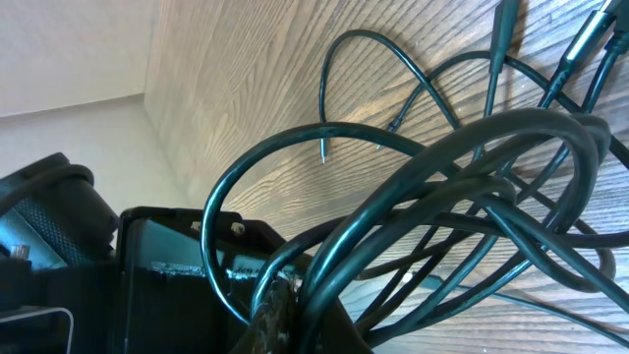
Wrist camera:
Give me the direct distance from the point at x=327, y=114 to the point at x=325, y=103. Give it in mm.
11mm.

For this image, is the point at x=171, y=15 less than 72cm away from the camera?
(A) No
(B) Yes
B

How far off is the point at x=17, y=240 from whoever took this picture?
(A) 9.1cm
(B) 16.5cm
B

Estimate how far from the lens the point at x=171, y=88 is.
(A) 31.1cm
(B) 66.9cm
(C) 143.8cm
B

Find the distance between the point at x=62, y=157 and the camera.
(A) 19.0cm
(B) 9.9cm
A

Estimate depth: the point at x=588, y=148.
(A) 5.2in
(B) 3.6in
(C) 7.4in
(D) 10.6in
B

